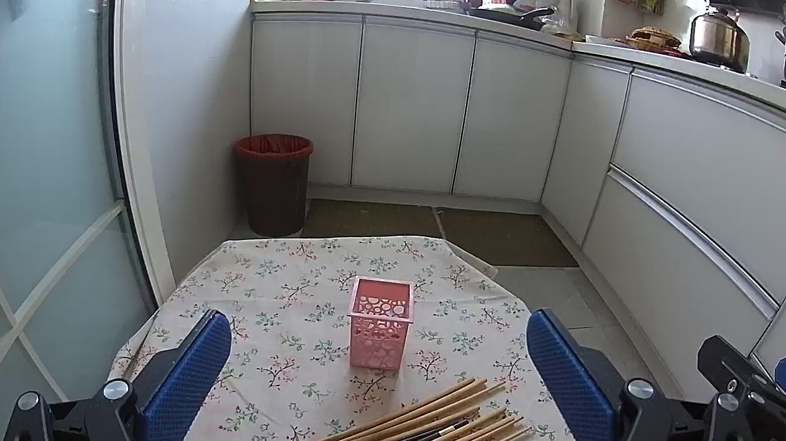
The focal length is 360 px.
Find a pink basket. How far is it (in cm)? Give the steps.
Position in the image: (382, 304)
Endpoints: (375, 368), (384, 279)
Apparent size = sqrt((384 - 375)**2 + (368 - 279)**2) = 89 px
Physical size ~ 12.5 cm
Depth = focal length * physical size / apparent size = 360 * 12.5 / 89 = 50.6 cm
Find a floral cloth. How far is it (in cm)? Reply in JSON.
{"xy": [470, 320], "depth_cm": 60.9}
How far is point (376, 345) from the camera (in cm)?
44.3
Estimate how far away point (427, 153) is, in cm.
138.6
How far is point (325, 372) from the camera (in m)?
0.489
